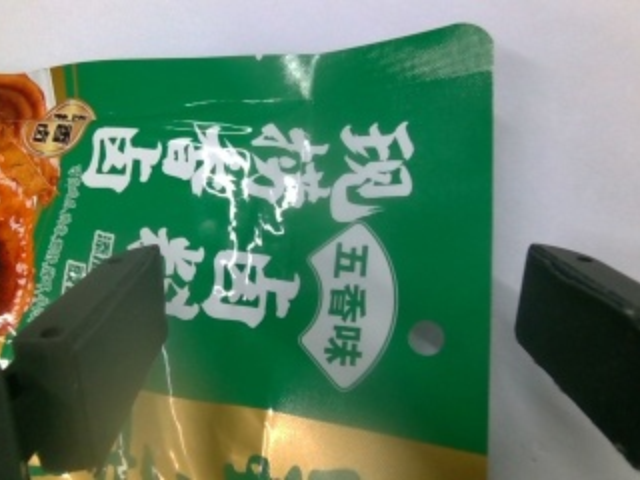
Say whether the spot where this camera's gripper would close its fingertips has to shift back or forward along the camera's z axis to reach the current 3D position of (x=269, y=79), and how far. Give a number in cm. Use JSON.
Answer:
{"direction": "forward", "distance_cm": 2.3}

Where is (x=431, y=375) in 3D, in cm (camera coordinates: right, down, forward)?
(2.6, 3.2, 10.5)

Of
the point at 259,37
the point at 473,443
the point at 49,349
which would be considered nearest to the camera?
the point at 49,349

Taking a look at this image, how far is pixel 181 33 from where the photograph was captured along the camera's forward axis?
159 mm

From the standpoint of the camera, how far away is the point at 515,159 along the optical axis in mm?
131

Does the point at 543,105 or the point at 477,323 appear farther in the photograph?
the point at 543,105

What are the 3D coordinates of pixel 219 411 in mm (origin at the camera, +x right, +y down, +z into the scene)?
(-27, 45, 113)

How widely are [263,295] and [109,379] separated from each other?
52mm

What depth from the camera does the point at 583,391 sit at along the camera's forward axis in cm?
7.8

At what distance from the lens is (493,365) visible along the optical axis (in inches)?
4.60

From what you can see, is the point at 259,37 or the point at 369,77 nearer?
the point at 369,77

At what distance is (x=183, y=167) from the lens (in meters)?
0.130

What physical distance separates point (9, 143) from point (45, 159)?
0.018m

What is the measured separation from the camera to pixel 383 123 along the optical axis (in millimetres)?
121

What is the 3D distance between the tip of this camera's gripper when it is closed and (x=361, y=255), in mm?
7

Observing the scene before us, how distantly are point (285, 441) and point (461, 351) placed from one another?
0.049m

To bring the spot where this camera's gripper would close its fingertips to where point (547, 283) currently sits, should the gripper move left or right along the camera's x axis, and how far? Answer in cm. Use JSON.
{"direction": "right", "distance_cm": 3.9}

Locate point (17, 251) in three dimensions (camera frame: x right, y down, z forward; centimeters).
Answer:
(-9.4, 0.3, 13.1)

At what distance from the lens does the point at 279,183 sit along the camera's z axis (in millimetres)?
125

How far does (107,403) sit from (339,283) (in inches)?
2.43

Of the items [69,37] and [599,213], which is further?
[69,37]

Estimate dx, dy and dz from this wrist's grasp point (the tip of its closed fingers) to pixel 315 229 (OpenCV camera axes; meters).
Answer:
(-0.005, -0.009, 0.008)

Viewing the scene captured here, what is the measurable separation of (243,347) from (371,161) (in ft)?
0.200

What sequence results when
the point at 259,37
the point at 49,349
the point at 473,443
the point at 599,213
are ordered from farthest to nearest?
the point at 259,37, the point at 599,213, the point at 473,443, the point at 49,349

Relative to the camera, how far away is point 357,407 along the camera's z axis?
107 mm

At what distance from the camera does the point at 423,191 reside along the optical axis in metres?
0.114
